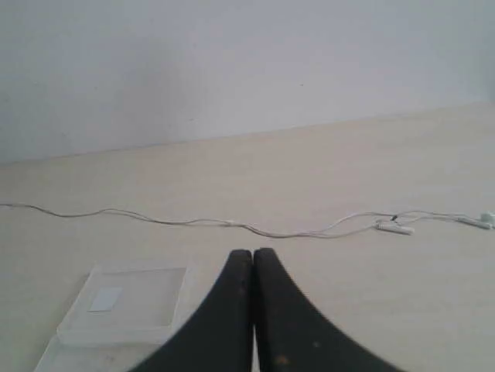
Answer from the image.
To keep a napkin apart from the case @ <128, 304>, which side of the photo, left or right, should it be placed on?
Right
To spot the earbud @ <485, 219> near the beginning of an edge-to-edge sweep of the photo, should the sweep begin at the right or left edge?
Right
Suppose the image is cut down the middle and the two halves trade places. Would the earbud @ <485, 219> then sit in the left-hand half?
Yes
